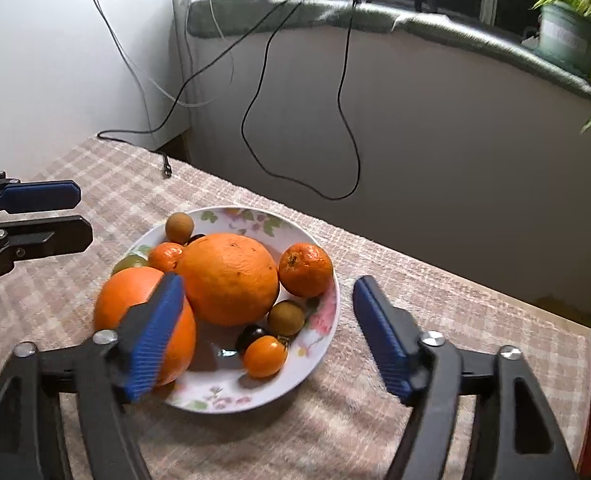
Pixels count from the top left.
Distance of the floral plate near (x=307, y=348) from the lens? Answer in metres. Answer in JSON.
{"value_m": 0.191}
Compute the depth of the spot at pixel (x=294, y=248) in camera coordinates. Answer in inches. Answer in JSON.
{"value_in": 8.3}
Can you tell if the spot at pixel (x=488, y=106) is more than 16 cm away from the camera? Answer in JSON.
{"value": true}
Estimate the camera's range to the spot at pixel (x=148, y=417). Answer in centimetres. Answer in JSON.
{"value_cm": 16.7}
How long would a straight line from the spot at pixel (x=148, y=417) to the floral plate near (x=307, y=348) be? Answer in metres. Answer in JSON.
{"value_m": 0.127}
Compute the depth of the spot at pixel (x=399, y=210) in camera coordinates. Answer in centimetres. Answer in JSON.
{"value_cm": 57.2}
